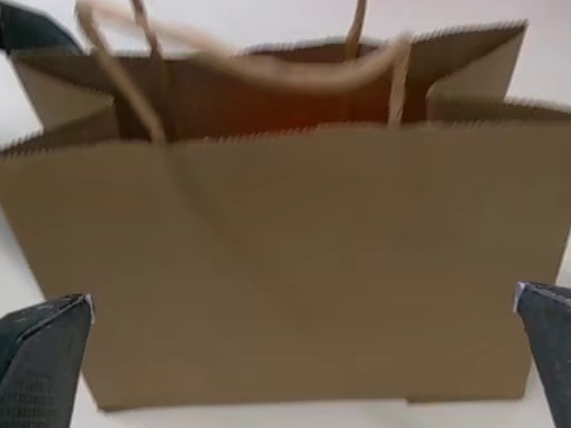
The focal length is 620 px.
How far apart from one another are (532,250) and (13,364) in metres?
0.191

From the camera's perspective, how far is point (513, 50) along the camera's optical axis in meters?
0.235

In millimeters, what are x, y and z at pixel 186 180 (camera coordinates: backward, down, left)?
(-204, -11, 33)

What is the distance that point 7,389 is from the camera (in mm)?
66

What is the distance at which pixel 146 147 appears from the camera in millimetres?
198

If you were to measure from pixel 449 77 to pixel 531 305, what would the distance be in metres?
0.141

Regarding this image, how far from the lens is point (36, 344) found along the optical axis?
0.247 ft

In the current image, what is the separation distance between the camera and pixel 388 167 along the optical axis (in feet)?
0.656

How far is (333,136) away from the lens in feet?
0.636

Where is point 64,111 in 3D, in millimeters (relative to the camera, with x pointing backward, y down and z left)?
(-237, -40, 86)

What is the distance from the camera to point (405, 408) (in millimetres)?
281

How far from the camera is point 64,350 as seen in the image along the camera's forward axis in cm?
8.5

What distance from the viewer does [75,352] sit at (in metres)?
0.091

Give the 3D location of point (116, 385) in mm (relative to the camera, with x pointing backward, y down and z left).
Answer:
(-278, 79, 78)
